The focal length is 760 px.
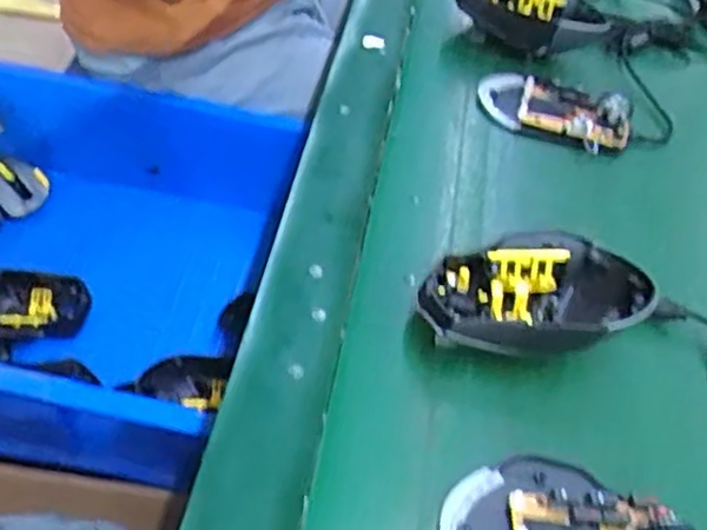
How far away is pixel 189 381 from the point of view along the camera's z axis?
672mm

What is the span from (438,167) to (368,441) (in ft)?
0.686

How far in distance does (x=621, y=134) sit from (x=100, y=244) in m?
0.667

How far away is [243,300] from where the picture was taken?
31.29 inches

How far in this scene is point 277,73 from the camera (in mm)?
843

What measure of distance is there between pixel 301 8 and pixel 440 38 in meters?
0.314

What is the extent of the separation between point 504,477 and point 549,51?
1.183ft

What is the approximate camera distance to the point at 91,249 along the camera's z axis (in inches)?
37.80

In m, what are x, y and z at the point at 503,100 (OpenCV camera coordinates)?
(0.111, -0.121, 0.559)

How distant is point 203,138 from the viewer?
0.857 metres

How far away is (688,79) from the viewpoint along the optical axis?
0.644m

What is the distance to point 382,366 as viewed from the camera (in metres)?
0.403

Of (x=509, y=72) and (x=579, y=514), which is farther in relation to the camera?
(x=509, y=72)

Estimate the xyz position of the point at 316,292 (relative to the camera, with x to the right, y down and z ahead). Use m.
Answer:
(-0.021, 0.015, 0.422)

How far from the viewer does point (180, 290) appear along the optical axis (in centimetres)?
97.8

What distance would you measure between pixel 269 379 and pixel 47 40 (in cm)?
166.9

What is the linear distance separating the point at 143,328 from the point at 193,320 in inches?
2.68

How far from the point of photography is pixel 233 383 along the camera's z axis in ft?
1.253

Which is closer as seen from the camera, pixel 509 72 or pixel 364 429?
pixel 364 429

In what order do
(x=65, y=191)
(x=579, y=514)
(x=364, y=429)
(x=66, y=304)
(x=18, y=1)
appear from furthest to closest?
(x=18, y=1) → (x=65, y=191) → (x=66, y=304) → (x=364, y=429) → (x=579, y=514)

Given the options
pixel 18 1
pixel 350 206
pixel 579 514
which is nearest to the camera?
pixel 579 514

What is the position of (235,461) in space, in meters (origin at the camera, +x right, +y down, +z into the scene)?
(-0.055, 0.092, 0.353)

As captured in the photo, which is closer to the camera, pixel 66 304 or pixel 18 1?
pixel 66 304
